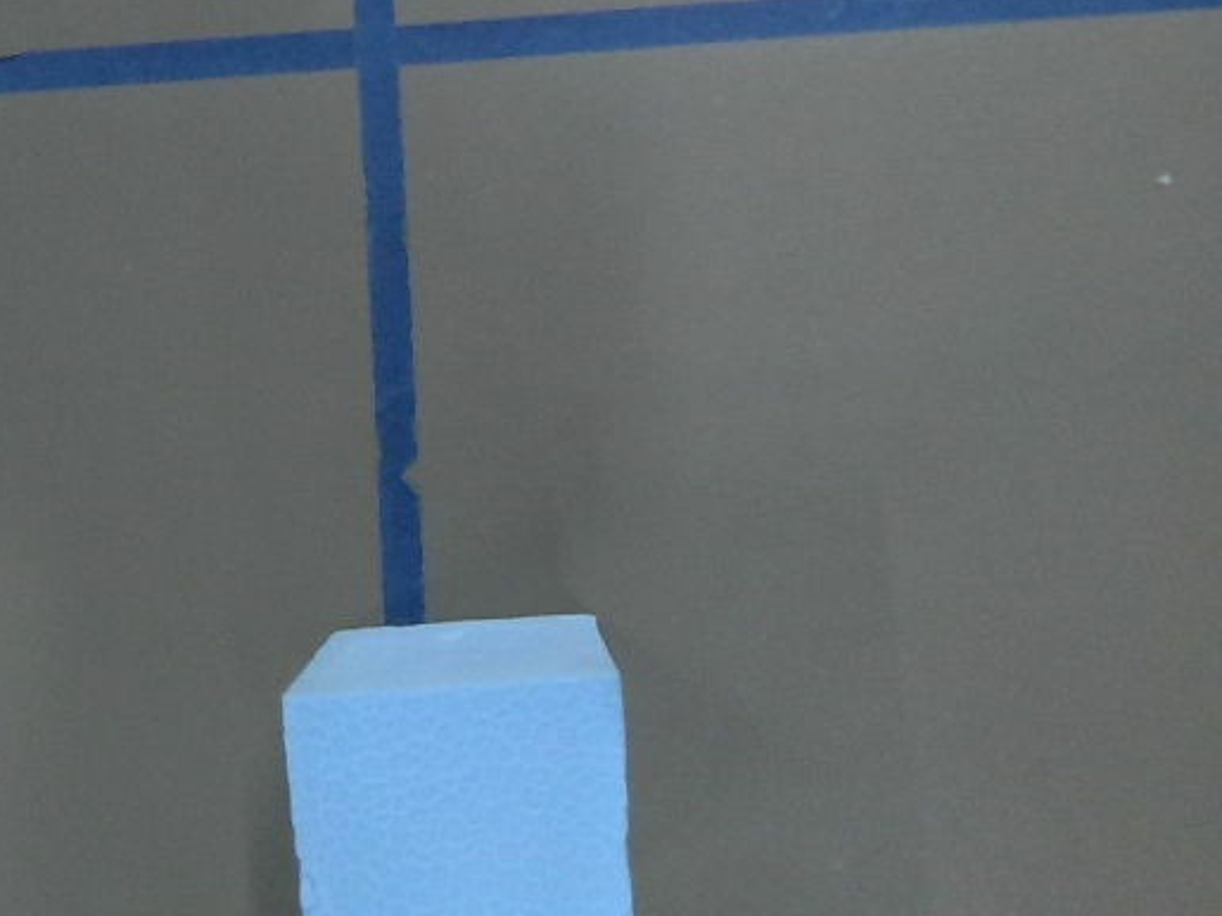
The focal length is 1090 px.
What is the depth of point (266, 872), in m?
0.254
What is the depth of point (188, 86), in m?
0.267
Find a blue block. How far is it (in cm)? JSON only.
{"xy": [454, 751], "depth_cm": 18.5}
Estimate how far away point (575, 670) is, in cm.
18.8
